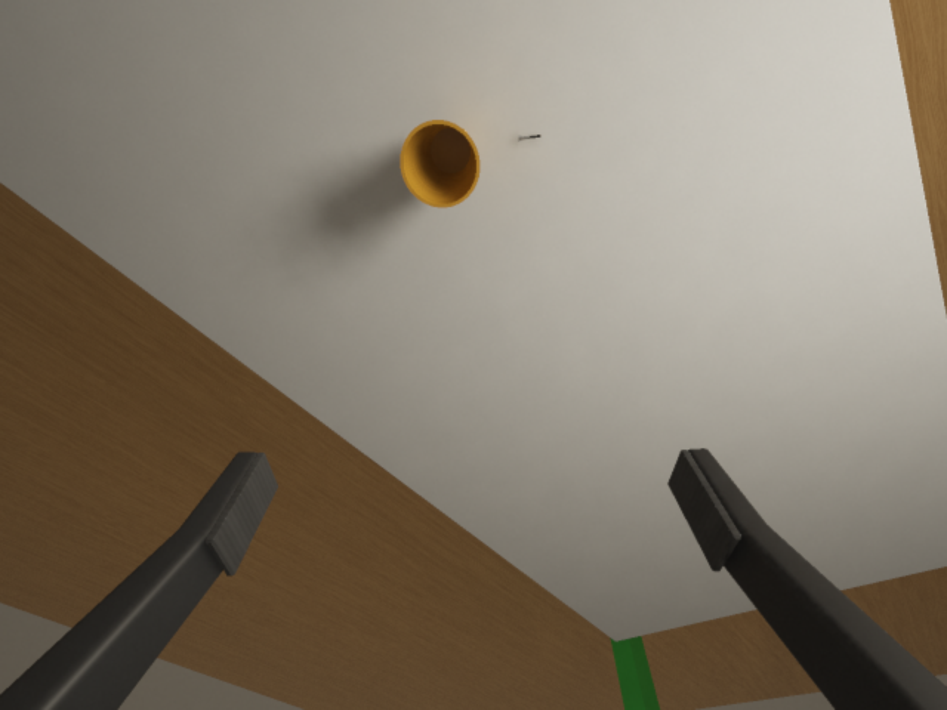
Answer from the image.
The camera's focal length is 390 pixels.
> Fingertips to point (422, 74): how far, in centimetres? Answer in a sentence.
Measured at the fingertips, my distance to point (422, 74) is 39.7 cm.
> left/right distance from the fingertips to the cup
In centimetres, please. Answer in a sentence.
The horizontal offset in the image from the tool tip to the cup is 3.2 cm to the left.
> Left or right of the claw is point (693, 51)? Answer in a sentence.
To line up with point (693, 51), the gripper must shift right.
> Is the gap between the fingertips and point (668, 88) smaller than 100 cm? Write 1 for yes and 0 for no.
1
